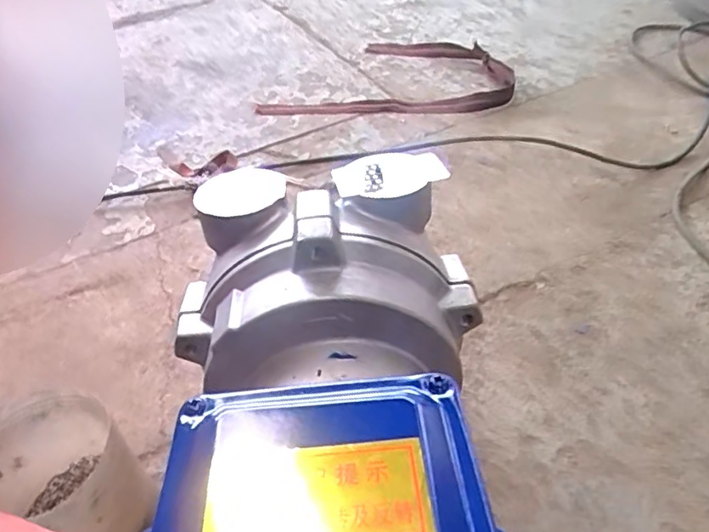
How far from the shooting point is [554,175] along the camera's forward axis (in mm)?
756

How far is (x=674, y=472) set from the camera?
0.450 meters

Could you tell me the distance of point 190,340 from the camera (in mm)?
397

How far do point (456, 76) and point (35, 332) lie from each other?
0.757m

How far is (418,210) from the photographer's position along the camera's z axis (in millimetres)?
421

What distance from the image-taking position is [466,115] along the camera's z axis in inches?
34.73

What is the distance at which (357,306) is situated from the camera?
352 millimetres

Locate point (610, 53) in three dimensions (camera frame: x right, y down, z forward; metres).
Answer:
(0.457, -0.378, 1.007)

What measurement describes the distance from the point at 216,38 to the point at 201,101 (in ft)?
1.000

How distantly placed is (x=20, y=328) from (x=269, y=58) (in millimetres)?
717

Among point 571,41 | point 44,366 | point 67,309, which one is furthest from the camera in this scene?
point 571,41

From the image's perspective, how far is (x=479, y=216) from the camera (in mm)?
697

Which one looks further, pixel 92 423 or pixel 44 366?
pixel 44 366

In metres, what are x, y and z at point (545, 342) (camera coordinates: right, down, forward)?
(0.189, 0.075, 0.557)

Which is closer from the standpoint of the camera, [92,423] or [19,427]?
[19,427]

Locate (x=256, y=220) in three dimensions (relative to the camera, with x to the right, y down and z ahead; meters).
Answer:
(-0.073, -0.033, 0.414)

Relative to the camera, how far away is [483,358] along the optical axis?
556 mm

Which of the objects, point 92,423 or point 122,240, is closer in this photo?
point 92,423

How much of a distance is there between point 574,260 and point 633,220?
0.113m

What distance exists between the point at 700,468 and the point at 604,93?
627 mm

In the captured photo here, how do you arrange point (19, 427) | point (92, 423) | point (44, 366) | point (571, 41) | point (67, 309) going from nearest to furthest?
point (19, 427)
point (92, 423)
point (44, 366)
point (67, 309)
point (571, 41)

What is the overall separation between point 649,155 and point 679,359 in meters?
0.376

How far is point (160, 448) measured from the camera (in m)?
0.501
